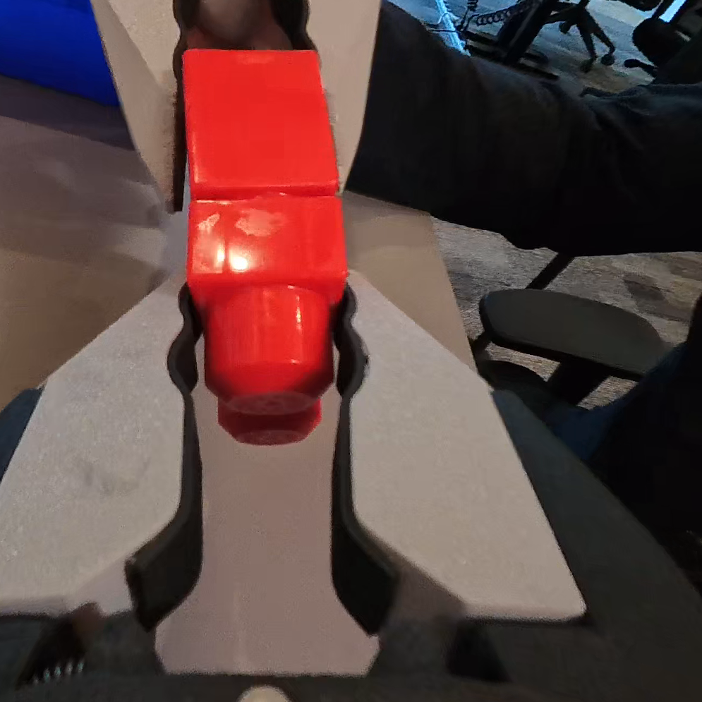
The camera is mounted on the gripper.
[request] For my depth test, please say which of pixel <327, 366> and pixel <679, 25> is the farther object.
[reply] Pixel <679, 25>
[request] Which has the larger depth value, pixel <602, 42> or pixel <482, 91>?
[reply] Pixel <602, 42>
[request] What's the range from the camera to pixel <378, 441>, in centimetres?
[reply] Around 8.6 cm
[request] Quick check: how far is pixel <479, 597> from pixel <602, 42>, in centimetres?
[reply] Around 428.7 cm
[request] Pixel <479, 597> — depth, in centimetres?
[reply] Around 6.8 cm
